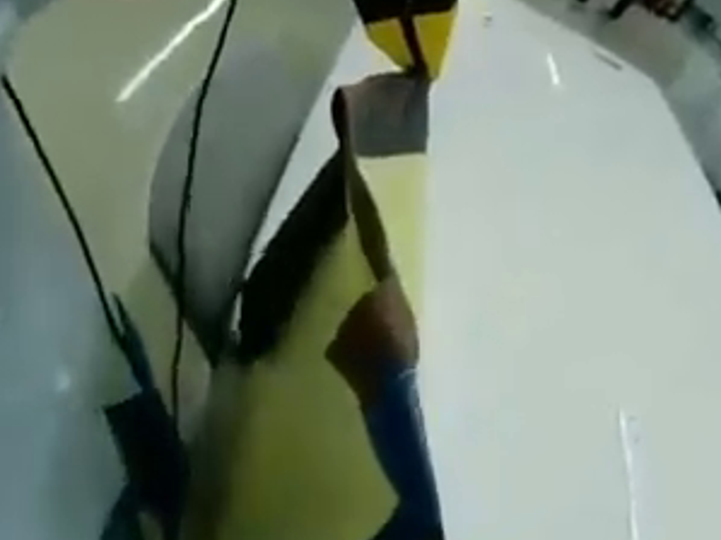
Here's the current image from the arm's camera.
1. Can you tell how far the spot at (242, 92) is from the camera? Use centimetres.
72.7
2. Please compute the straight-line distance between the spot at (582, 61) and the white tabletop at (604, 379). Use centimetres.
129.8
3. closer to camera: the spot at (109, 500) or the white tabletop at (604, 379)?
spot at (109, 500)
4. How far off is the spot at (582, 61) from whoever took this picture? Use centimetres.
155.7
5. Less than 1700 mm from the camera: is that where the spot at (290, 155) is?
Yes.
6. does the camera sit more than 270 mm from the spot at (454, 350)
Yes.
